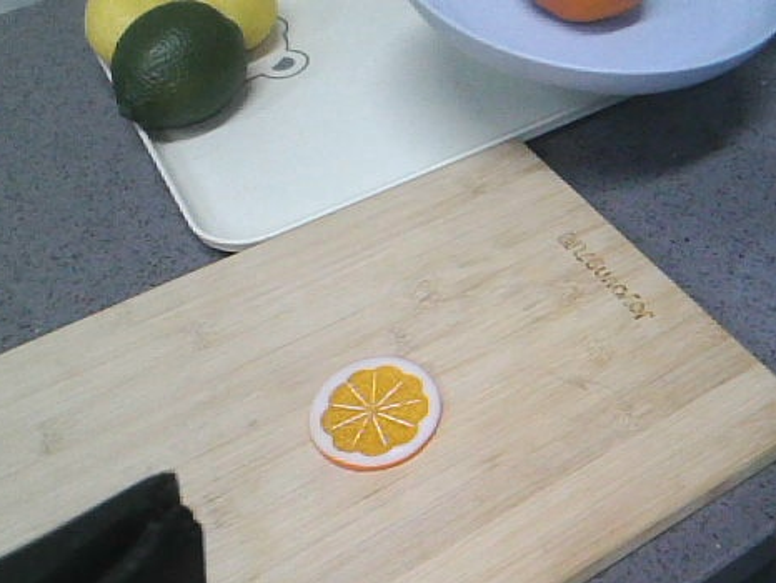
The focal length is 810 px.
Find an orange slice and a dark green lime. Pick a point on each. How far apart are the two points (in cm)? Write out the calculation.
Orange slice: pixel (378, 408), depth ≈ 35.4 cm
Dark green lime: pixel (179, 67), depth ≈ 47.8 cm
Gap across the image ≈ 23.4 cm
Depth gap = 47.8 - 35.4 = 12.4 cm
Total distance = sqrt(gap across the image^2 + depth gap^2) = sqrt(23.4^2 + 12.4^2) = 26.5 cm
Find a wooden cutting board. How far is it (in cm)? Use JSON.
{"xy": [603, 408], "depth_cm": 35.4}
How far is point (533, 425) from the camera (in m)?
0.350
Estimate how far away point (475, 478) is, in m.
0.335
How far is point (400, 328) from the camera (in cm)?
38.8
